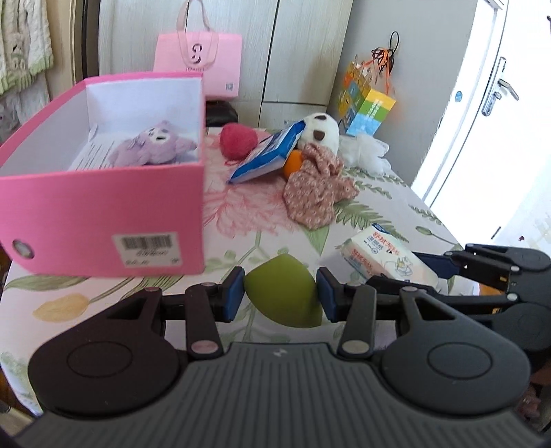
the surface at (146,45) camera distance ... 714 mm
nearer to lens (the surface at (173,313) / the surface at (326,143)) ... The surface at (173,313)
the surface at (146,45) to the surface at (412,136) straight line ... 991 mm
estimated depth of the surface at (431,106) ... 619 mm
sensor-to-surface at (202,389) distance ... 45 mm
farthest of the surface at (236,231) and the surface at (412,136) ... The surface at (412,136)
